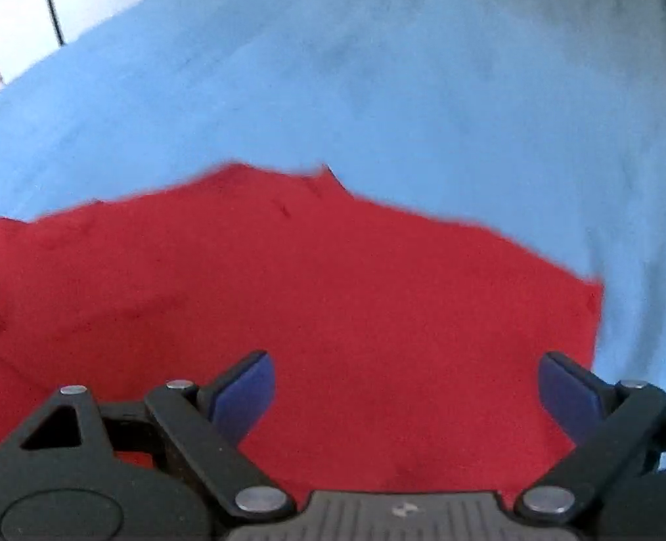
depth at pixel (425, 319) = 27 cm.
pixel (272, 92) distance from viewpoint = 52 cm.
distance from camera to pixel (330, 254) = 32 cm.
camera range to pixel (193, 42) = 71 cm.
